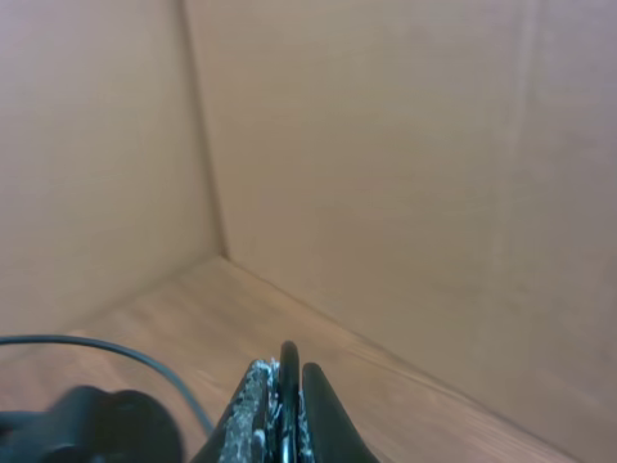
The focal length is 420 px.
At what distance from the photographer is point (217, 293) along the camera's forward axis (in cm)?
99.5

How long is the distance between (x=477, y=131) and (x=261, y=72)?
404 mm

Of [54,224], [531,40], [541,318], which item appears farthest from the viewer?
[54,224]

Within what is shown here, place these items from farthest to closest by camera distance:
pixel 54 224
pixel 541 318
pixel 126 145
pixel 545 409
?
pixel 126 145
pixel 54 224
pixel 545 409
pixel 541 318

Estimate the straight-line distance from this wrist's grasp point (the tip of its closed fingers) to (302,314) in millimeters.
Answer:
816

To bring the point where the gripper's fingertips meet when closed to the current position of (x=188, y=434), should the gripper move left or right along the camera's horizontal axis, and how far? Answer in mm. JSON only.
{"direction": "left", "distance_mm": 191}

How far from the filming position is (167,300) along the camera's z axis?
996 mm

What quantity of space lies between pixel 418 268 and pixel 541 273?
0.178 meters

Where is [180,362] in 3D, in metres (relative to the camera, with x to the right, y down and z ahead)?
(-0.250, 0.255, 0.807)

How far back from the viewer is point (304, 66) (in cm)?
65.4

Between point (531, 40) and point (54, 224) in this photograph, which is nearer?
point (531, 40)

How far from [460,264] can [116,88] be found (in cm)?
75.1

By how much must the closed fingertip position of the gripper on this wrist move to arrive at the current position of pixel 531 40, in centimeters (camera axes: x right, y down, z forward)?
(22.5, -22.5, 32.2)

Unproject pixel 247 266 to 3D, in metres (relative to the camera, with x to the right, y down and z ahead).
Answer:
(-0.155, 0.090, 1.056)

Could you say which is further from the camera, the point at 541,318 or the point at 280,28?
the point at 280,28

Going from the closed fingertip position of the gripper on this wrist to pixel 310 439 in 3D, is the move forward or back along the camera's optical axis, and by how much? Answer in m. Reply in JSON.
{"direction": "back", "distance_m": 0.033}

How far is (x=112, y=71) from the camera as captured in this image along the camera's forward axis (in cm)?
83.7

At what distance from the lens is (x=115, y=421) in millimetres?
202

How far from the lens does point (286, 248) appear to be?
89.3 centimetres

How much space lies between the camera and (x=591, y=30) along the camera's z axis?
380 millimetres

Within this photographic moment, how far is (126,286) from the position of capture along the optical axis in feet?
3.307

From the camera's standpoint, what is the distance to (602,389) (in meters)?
0.507

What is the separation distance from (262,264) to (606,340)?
0.681m

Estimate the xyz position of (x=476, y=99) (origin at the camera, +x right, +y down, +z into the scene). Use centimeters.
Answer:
(19.2, -15.1, 48.0)

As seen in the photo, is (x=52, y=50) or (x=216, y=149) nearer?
(x=52, y=50)

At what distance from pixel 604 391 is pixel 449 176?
1.040 ft

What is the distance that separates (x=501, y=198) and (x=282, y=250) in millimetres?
503
